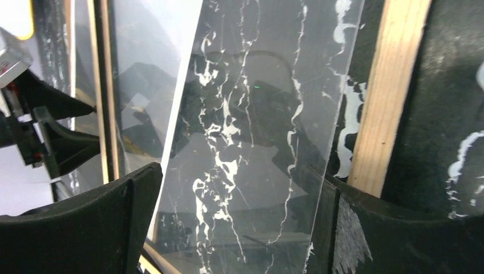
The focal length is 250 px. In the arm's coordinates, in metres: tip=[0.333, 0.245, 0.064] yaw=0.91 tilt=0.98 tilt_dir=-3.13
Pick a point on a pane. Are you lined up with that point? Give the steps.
Pane: at (249, 141)
Where the gripper would land if it went straight down: (274, 155)
Offset right in the picture ≈ -0.024 m
Offset up in the picture ≈ 0.008 m
Picture right, in the arm's axes = (cos(yaw), sin(yaw)) = (cos(0.91), sin(0.91)) = (0.614, 0.790)
Picture up, in the arm's axes = (-sin(yaw), cos(yaw)) = (-0.790, 0.614)
Move = offset right * picture right + offset up * picture up = -0.024 * (0.614, 0.790) + 0.008 * (-0.790, 0.614) = (-0.021, -0.014) m
New position = tip + move = (0.333, 0.245) + (-0.021, -0.014) = (0.312, 0.231) m
Distance to move = sqrt((-0.021)^2 + (-0.014)^2) = 0.025 m
Lined up (within 0.02 m)? 0.025 >= 0.02, so no
